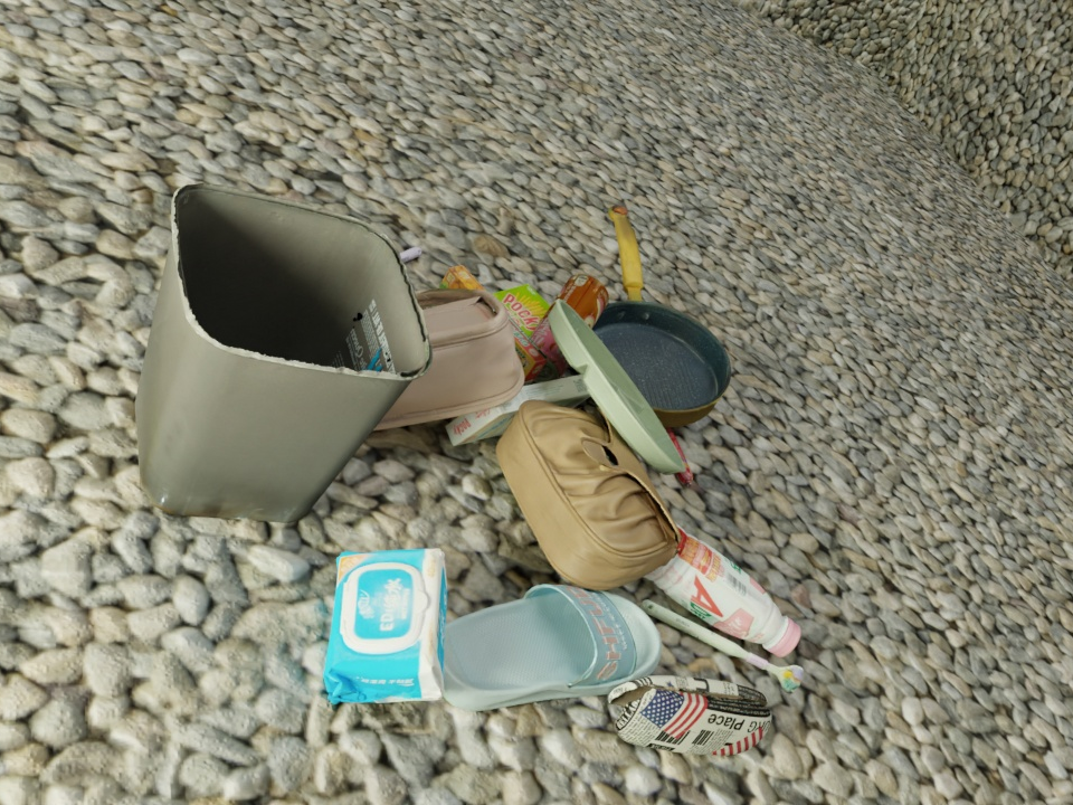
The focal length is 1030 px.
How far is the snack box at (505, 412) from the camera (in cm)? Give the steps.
Edge pixels: (448, 436), (584, 381)
True size ~ 15.8 cm
Apparent size = sqrt((584 - 448)**2 + (436 - 381)**2) = 147 px
Depth = focal length * true size / apparent size = 1030 * 15.8 / 147 = 110.7 cm
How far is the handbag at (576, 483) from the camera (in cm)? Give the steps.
Edge pixels: (530, 401), (628, 584)
True size ~ 20.2 cm
Apparent size = sqrt((628 - 530)**2 + (584 - 401)**2) = 208 px
Depth = focal length * true size / apparent size = 1030 * 20.2 / 208 = 100.0 cm
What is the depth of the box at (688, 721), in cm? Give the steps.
Edge pixels: (608, 709), (769, 722)
True size ~ 14.6 cm
Apparent size = sqrt((769 - 608)**2 + (722 - 709)**2) = 162 px
Depth = focal length * true size / apparent size = 1030 * 14.6 / 162 = 92.8 cm
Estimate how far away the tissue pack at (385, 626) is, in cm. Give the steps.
Edge pixels: (384, 550), (384, 703)
True size ~ 12.2 cm
Apparent size = 703 - 550 = 153 px
Depth = focal length * true size / apparent size = 1030 * 12.2 / 153 = 82.1 cm
